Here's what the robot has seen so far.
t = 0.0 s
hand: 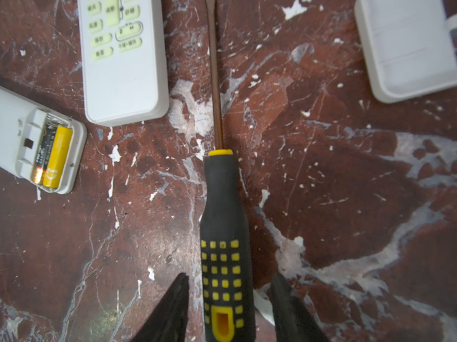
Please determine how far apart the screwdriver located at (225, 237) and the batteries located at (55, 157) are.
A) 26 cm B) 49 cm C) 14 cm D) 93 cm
C)
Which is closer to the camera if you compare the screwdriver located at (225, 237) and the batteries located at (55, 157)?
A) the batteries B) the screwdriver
B)
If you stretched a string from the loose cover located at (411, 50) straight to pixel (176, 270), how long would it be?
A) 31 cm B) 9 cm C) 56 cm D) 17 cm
D)
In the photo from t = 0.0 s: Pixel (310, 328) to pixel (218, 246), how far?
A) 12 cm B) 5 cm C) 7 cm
B)
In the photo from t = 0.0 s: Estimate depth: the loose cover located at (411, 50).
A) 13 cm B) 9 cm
B)
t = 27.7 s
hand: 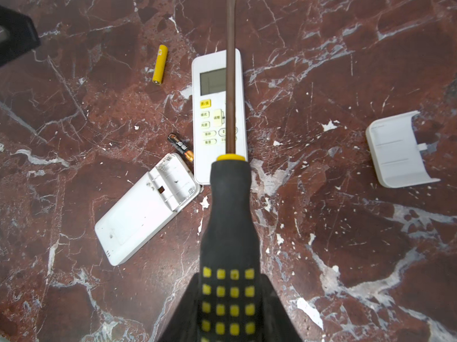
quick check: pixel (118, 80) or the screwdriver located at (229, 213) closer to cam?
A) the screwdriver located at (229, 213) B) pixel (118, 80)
A)
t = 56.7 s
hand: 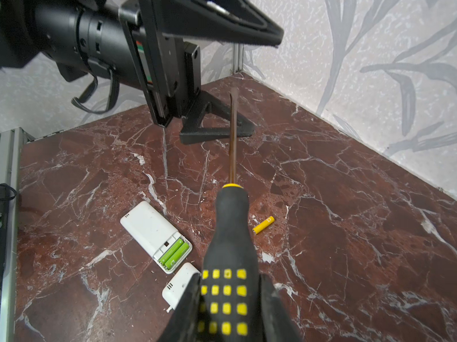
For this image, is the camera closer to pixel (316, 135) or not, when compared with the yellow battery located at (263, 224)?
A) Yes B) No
B)
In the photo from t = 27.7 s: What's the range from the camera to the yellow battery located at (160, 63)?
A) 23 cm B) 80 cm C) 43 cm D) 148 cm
A)
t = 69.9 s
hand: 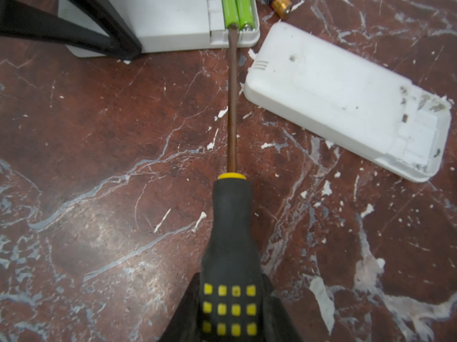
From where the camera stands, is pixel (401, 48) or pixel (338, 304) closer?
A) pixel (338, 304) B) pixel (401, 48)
A)
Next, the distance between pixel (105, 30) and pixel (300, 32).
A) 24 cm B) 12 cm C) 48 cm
B)
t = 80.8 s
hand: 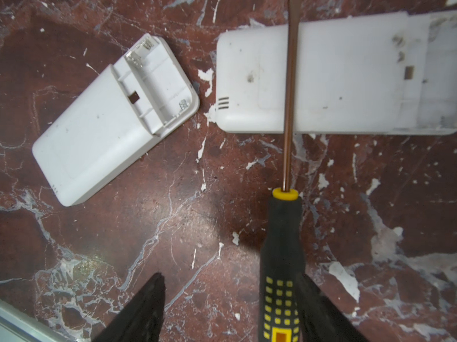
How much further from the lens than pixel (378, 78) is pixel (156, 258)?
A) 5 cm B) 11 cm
A)
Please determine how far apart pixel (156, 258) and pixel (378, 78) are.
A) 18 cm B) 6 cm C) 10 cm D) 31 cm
A)
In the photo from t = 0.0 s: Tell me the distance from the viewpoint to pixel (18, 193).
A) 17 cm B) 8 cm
A)
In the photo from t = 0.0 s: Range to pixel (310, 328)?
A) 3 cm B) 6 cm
B)
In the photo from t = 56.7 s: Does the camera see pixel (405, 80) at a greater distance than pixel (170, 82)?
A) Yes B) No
A)
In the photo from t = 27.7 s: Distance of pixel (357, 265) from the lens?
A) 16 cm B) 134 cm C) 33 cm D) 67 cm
A)
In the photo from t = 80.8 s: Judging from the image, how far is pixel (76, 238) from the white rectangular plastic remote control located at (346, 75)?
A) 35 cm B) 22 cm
B)
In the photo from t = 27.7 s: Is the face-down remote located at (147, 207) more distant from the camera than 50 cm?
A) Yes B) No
B)
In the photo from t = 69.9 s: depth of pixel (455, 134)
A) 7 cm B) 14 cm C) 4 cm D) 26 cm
B)
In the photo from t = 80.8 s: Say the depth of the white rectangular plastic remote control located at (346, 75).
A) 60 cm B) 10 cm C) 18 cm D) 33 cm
B)
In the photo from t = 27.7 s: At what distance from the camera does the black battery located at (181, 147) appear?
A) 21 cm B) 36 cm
A)
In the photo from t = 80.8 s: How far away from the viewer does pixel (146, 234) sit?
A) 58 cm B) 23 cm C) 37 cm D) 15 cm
D)
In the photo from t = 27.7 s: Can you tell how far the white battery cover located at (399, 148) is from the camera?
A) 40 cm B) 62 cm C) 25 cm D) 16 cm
D)
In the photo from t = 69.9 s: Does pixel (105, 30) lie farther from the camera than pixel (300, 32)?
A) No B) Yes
A)
